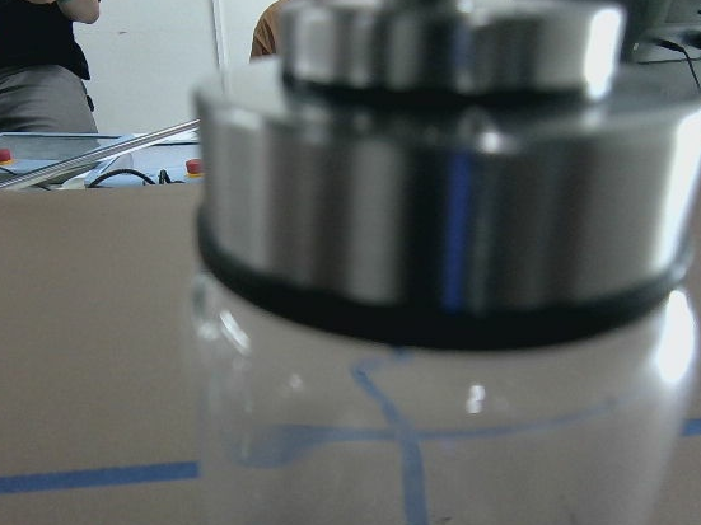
Input: Give the depth of point 80,223 relative to the camera. I need it in cm. Reply in plain English.
Output: Depth: 50.7 centimetres.
Input: How much is the distance from point 283,401 to point 347,448? I need it in cm. Reply in plain English.
Output: Around 4.1 centimetres, point to point.
Input: Which of these is closer to the viewer: point 491,506 or point 400,210? Reply in plain English.
Output: Point 491,506 is the nearer one.
Input: Is it point 283,401 or point 317,136 that's closer to the camera? Reply in plain English.
Output: Point 283,401 is the nearer one.
Input: What is the distance between point 400,210 and point 317,136, measured point to point? I need it in cm. Reply in plain English.
Output: Close to 6.2 centimetres.
Input: From this vantage point, how far off is point 190,470? I need it in cm. Reply in plain English.
Output: Approximately 24.8 centimetres.
Input: Need depth of point 347,448 from the camera. I need it in cm. Reply in plain English.
Output: The camera is 25.0 centimetres from point 347,448.
Input: how far is it point 80,223 to point 190,470
I need it in cm. Reply in plain English.
Output: Looks like 33.1 centimetres.
